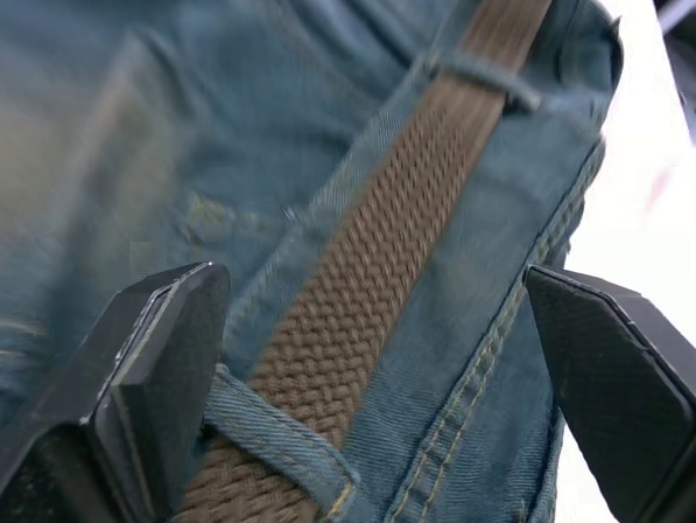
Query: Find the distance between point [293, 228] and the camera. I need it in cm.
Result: About 15.6 cm.
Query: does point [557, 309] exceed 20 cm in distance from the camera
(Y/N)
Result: N.
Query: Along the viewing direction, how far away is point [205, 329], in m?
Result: About 0.083 m.
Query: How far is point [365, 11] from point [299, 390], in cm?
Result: About 20.1 cm.
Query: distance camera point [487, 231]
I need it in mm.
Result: About 179 mm.
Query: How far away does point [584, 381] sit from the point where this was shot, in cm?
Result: About 7.8 cm.
